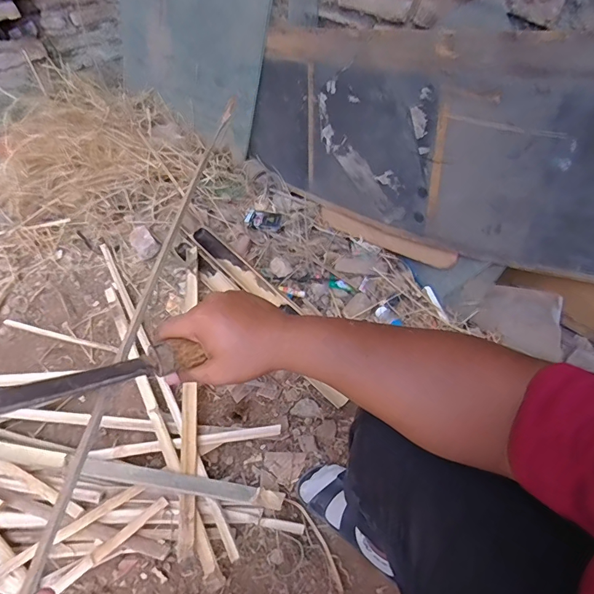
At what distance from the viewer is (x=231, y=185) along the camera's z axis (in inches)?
53.25

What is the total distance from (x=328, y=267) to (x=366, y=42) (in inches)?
20.93

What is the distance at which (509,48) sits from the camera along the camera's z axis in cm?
69.0

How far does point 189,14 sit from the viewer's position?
4.391 ft

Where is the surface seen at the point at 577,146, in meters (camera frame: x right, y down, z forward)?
(0.512, -0.275, 0.710)

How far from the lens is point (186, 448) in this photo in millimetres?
815

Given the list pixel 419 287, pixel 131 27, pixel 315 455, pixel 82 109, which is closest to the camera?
pixel 315 455

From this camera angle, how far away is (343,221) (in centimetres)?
118.1

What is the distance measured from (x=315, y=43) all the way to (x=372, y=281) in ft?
1.975

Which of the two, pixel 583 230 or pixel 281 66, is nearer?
pixel 583 230

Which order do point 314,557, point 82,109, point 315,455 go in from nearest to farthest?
point 314,557 < point 315,455 < point 82,109

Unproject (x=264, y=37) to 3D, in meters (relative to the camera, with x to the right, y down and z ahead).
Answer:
(-0.092, -0.756, 1.212)

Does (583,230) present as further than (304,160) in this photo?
No

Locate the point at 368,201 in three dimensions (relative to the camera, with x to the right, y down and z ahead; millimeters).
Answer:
(191, -253, 1074)

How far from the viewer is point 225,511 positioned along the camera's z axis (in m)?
0.743

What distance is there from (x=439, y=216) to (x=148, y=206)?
891 millimetres

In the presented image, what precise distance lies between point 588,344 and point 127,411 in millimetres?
1121

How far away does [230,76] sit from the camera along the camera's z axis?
53.24 inches

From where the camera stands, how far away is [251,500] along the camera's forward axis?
0.726 metres

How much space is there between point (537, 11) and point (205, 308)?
0.892 m

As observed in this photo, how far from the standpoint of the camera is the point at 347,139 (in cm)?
105.1

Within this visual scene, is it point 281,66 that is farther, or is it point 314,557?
point 281,66

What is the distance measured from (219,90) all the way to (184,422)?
110.5 centimetres
